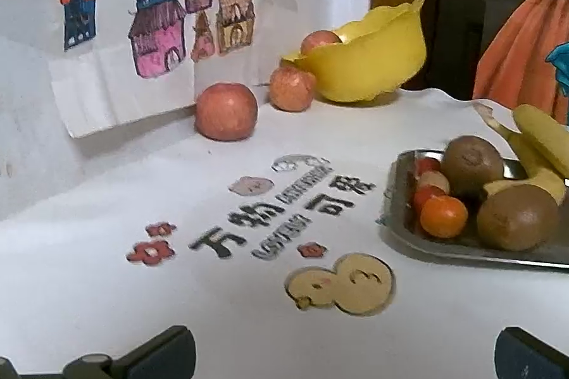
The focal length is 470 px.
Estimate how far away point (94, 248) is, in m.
0.280
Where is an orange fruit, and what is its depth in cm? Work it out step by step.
Pixel: (444, 216)
Endpoints: (421, 210), (466, 223)
Apparent span = sqrt((466 - 421)^2 + (223 - 210)^2) = 47 px
Real span: about 3.3 cm
Distance from the camera = focal length * real span / apparent span = 470 * 3.3 / 47 = 33.0 cm
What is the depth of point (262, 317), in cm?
24.1
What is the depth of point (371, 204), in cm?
37.8
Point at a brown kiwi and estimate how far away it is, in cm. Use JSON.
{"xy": [518, 219], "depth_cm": 28.8}
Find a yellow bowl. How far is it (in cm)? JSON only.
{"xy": [381, 50], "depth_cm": 57.8}
